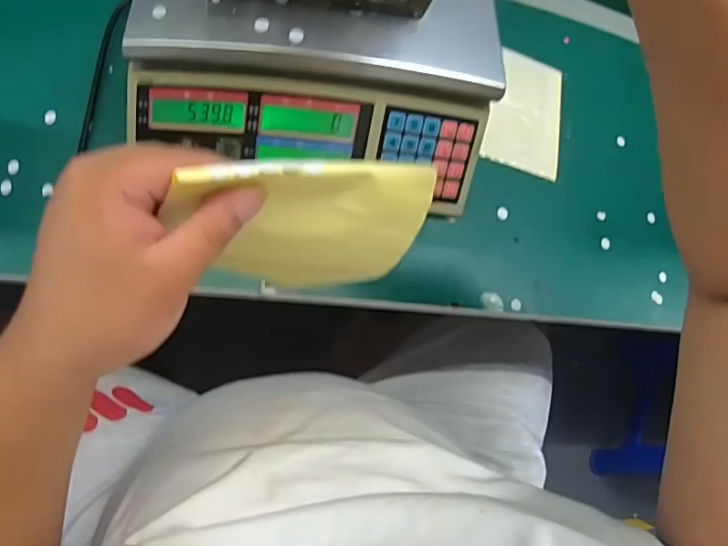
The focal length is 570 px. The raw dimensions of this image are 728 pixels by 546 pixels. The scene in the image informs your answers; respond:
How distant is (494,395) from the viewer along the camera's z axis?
0.59 metres

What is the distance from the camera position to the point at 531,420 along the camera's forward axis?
0.60 metres

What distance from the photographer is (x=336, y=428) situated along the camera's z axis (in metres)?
0.37

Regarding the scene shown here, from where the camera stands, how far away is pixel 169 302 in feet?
0.73

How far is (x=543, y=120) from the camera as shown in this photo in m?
0.51

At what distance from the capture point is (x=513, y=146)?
49.2 centimetres

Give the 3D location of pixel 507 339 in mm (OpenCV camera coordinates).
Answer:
(170, 76, 647)

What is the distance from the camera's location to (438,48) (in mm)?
395

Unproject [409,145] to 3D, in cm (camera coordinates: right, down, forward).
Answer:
(3.5, -9.6, 41.7)

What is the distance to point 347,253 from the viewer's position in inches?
11.89

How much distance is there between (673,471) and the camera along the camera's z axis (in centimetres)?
25.9
